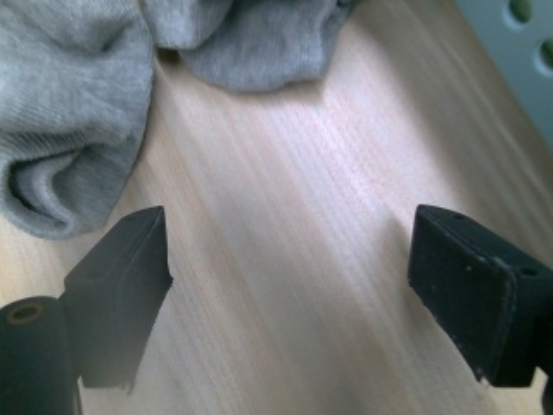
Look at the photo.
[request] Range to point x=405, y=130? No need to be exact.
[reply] 12 cm
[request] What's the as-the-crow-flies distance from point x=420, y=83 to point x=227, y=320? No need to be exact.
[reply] 10 cm
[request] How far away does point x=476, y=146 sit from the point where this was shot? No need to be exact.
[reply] 12 cm
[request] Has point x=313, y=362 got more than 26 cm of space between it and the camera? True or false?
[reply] false
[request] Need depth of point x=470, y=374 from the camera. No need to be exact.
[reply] 11 cm
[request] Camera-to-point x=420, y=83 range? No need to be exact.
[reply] 12 cm
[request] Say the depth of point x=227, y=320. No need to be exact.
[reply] 12 cm
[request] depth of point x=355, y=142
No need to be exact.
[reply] 12 cm
